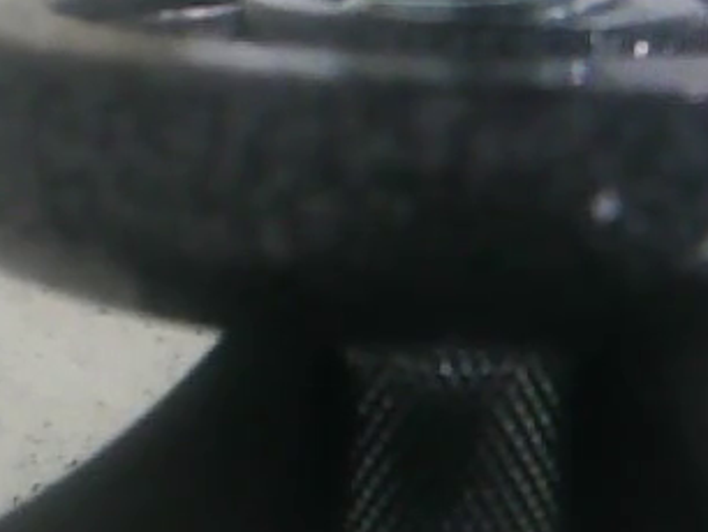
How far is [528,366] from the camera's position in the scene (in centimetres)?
9.8

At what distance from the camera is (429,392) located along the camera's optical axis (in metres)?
0.10

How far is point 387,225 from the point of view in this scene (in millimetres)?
84

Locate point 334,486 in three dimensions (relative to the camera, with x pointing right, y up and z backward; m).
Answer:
(-0.002, -0.019, -0.105)

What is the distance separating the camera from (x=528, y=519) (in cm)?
10.3

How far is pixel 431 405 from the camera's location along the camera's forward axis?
99mm

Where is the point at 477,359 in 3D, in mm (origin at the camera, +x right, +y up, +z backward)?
(10, -8, -97)

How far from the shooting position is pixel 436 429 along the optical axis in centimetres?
9.9

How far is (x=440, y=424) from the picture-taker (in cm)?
9.9

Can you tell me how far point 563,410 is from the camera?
0.332 feet

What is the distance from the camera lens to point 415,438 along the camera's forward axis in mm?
100

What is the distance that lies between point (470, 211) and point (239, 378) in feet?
0.09

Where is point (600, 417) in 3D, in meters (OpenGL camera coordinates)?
(0.022, -0.013, -0.101)
